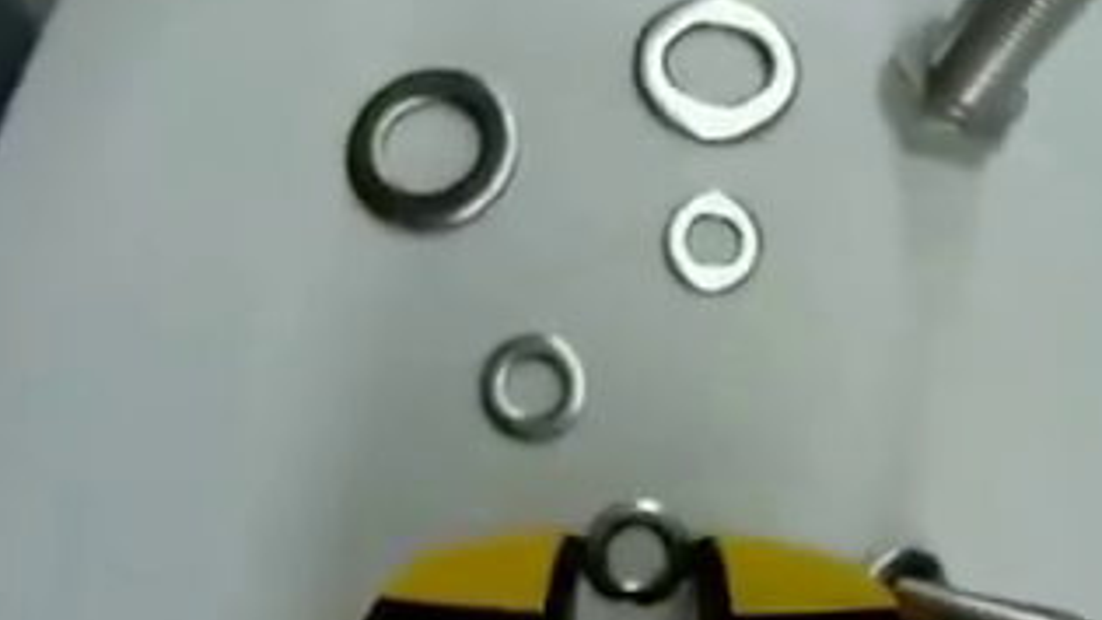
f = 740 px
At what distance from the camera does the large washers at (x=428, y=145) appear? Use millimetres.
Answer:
approx. 149 millimetres
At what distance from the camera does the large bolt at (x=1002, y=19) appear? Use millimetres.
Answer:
approx. 114 millimetres
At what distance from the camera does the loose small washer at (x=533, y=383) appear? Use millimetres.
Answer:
approx. 132 millimetres
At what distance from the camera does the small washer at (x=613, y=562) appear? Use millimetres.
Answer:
approx. 120 millimetres
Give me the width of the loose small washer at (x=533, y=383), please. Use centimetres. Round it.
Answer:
approx. 2 centimetres
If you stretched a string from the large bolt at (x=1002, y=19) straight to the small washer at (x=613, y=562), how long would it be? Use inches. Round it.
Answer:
approx. 5 inches
